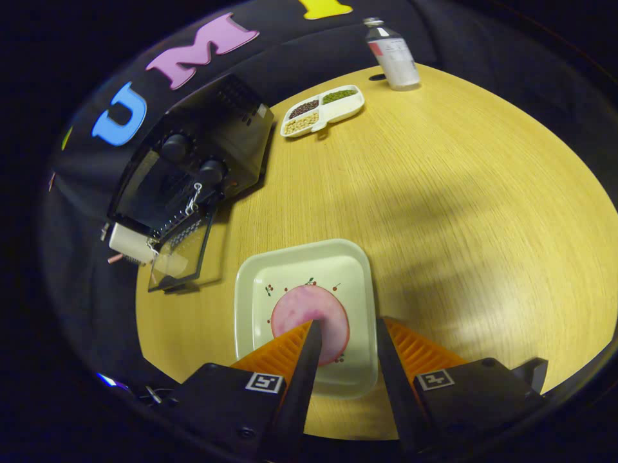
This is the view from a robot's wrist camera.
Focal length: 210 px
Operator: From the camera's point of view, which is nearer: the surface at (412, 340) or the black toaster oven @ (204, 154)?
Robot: the surface at (412, 340)
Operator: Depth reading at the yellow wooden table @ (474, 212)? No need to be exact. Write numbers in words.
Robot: one hundred thirty-eight millimetres
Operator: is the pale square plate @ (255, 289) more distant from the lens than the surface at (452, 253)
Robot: yes
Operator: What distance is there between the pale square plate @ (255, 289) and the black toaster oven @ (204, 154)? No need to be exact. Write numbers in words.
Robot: two hundred three millimetres
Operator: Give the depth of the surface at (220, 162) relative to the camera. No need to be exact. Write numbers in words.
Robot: two hundred fifty-one millimetres
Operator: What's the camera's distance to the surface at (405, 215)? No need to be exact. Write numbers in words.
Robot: one hundred seventy-five millimetres
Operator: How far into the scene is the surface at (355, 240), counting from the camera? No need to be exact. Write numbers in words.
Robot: one hundred ninety-two millimetres
